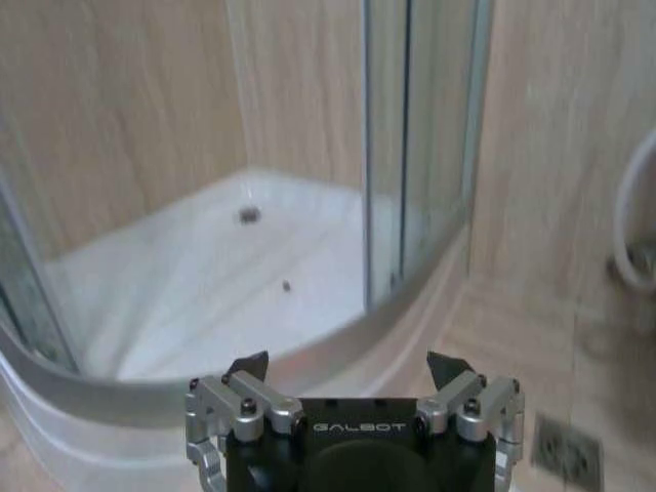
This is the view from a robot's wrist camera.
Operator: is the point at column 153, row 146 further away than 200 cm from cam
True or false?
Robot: false
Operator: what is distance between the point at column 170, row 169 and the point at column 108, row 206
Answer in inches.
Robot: About 8.3 in apart.
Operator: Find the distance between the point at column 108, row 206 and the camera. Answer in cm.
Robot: Its depth is about 96.1 cm.
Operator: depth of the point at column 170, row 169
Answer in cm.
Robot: 110.3 cm.
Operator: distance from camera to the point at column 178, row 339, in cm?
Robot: About 73.0 cm from the camera.
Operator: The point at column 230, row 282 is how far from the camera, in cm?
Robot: The point at column 230, row 282 sits about 87.8 cm away.
